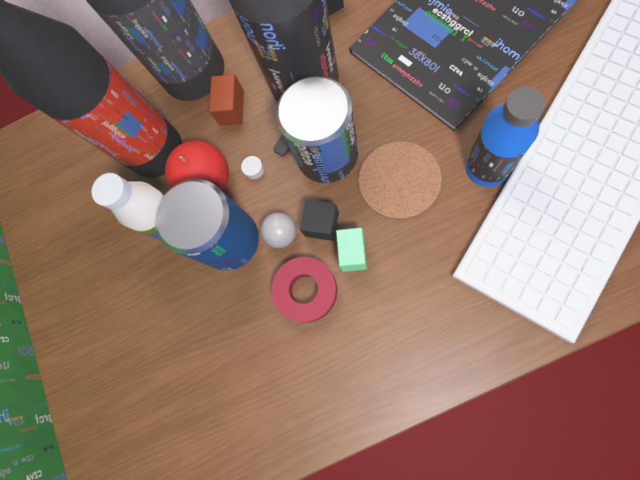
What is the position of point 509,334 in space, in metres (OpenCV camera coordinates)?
(0.195, 0.098, 0.446)

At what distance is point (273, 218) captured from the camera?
0.471 m

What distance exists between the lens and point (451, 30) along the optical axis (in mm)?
518

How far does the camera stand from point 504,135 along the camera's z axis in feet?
1.246

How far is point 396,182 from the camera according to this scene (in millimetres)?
495

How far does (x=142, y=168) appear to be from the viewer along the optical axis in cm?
51.6

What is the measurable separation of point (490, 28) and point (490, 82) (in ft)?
0.231

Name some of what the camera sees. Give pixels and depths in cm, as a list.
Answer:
- block [226, 100]: 51.3 cm
- can [319, 128]: 40.7 cm
- bottle [506, 137]: 38.0 cm

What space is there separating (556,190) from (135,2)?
1.499 feet

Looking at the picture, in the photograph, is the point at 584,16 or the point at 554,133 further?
the point at 584,16

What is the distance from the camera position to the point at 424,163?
0.495 metres

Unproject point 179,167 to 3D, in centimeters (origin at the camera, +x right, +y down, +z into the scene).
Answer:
(-15.2, -7.9, 47.0)

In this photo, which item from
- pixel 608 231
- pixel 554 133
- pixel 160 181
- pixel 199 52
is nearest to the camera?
pixel 608 231

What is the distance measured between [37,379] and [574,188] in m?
0.721

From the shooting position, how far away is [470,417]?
107.9 centimetres

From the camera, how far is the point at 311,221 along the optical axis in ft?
1.534

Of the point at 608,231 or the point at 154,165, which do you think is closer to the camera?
the point at 608,231

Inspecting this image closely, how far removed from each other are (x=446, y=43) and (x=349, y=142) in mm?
195
